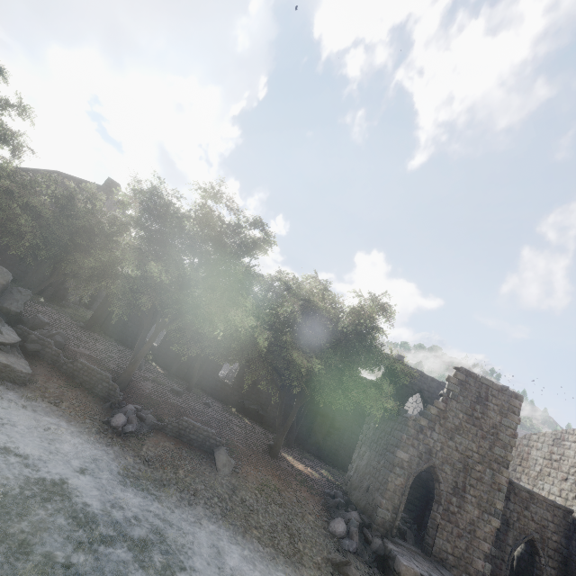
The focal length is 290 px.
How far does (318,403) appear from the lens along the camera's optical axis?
28.9 meters

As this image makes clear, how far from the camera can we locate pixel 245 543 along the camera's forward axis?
400 inches

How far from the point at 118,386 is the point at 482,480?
63.7 feet

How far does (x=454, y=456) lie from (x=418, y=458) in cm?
204

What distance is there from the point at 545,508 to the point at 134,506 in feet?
70.4

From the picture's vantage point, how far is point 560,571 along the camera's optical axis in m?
15.5

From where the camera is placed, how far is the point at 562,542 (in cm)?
1582

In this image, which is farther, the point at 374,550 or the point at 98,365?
the point at 98,365

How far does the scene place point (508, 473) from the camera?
614 inches

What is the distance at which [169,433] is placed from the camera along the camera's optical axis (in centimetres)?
1361

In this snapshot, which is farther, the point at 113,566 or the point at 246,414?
the point at 246,414

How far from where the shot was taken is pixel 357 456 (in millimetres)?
19844

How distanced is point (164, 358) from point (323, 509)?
20.1 m

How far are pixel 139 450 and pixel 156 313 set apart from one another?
7.79 m

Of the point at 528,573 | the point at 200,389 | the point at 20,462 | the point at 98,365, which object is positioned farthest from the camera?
the point at 200,389

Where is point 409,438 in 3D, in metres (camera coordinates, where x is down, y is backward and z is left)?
(8.25, -15.77, -6.68)

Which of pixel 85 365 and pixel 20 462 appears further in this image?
pixel 85 365

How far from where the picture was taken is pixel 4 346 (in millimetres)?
11812

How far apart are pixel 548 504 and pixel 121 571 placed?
21.7 meters

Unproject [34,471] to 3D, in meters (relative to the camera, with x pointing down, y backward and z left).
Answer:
(5.45, -8.56, 7.53)

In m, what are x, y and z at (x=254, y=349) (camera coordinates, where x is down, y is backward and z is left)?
(3.93, -18.34, 2.15)

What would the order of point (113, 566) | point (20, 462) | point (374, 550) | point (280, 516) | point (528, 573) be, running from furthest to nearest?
point (528, 573)
point (374, 550)
point (280, 516)
point (20, 462)
point (113, 566)

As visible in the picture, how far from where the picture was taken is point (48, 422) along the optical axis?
34.5ft
